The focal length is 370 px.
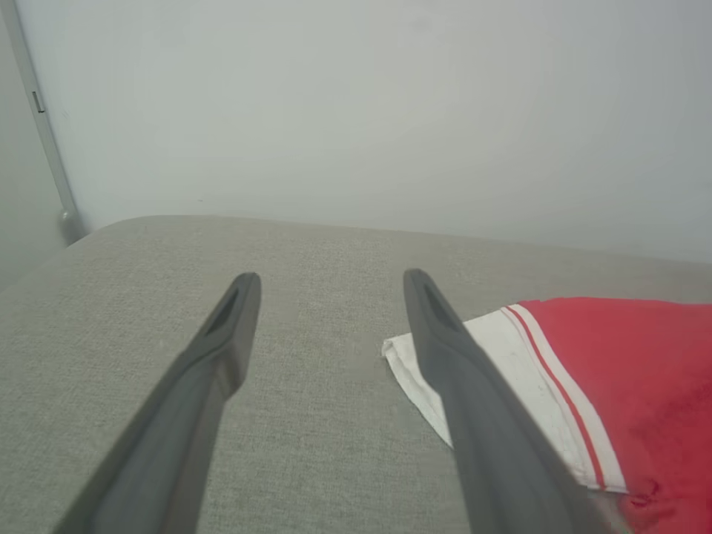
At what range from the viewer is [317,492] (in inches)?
7.71

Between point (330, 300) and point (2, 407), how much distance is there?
23.9 centimetres

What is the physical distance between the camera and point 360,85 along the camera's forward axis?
57.5 cm

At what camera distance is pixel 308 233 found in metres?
0.46

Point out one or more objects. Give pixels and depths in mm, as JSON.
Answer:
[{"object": "sleeve", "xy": [528, 348], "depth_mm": 269}]

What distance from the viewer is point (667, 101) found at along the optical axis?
55.9cm

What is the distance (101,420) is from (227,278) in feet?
0.52

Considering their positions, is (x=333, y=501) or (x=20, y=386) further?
(x=20, y=386)

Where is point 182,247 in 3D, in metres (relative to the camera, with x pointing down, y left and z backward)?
(-0.022, 0.195, -0.402)

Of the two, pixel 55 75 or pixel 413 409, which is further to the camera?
pixel 55 75

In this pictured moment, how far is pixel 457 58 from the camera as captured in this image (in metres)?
0.55

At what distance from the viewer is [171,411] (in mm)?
63

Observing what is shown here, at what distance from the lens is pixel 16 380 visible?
24.0cm

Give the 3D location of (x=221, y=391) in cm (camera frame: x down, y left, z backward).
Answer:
(2.6, 2.8, -7.6)

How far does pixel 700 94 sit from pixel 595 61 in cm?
18.7

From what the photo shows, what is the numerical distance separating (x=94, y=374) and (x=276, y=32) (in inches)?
20.94

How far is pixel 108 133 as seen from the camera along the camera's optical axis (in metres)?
0.64

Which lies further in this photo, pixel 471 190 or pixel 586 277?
pixel 471 190
